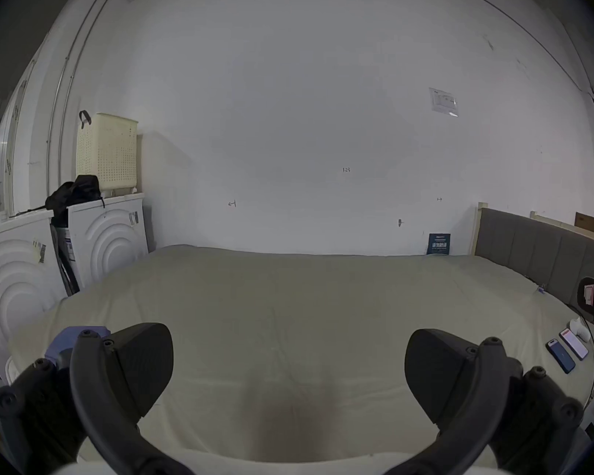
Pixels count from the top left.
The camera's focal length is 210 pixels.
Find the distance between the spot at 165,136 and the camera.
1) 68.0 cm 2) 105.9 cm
2
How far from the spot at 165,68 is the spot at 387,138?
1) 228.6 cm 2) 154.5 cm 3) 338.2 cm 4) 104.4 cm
2
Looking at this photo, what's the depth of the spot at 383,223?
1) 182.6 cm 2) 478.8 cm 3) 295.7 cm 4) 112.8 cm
4
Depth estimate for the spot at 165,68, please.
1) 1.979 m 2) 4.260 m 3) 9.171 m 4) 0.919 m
4
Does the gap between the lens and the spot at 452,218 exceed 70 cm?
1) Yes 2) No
1
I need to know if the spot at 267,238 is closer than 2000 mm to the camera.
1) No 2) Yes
2
